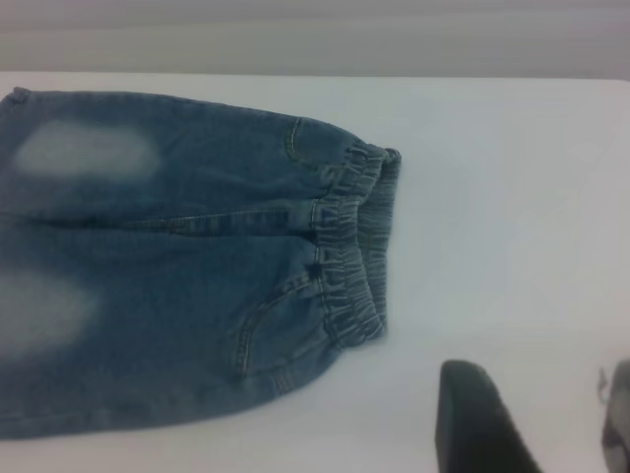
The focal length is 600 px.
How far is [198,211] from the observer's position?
1.886ft

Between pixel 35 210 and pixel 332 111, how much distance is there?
0.329 meters

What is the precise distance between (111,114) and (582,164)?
51.4 cm

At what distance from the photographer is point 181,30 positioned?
79.9 cm

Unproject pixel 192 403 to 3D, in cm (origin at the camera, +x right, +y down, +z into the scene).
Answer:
(-8.8, 12.1, 45.3)

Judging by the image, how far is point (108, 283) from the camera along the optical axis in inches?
20.87

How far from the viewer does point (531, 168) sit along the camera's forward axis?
23.29 inches

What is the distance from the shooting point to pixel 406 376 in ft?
1.503

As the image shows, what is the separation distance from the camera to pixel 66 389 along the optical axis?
466 mm

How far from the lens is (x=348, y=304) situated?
0.487 meters

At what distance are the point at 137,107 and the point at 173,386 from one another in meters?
0.376

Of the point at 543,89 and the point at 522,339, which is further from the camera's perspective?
the point at 543,89

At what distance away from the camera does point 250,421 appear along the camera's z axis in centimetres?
44.5

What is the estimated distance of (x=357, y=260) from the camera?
512 millimetres

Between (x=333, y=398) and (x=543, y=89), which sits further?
(x=543, y=89)

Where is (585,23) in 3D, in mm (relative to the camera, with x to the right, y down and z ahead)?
(317, -253, 695)

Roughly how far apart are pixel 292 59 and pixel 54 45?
0.344 metres

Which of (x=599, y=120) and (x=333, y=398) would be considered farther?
(x=599, y=120)

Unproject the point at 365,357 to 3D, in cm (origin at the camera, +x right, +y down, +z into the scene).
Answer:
(4.4, 9.0, 47.1)

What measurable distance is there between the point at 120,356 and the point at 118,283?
0.074m

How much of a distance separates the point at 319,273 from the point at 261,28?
40.7cm
